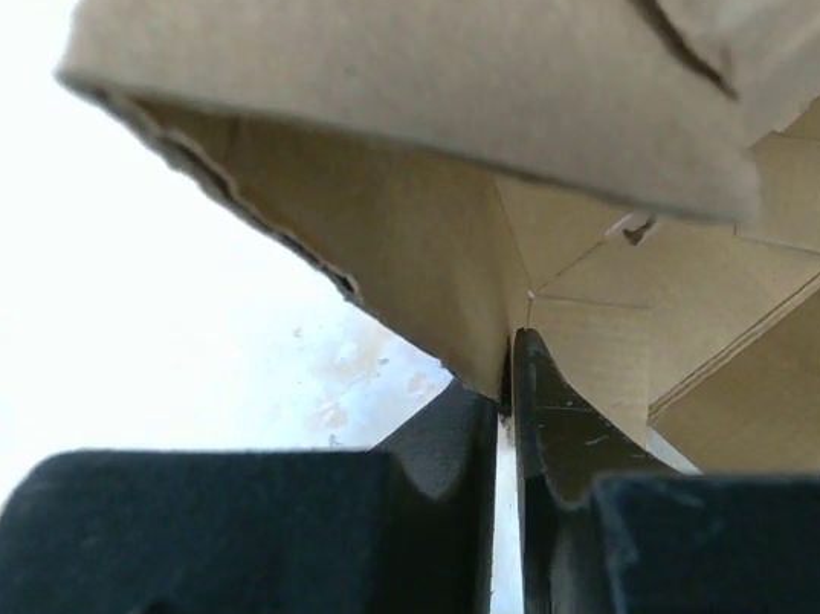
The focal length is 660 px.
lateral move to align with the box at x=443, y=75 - Left: 0.2 inches
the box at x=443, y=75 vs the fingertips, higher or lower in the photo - Higher
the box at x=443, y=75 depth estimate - 1.9 inches
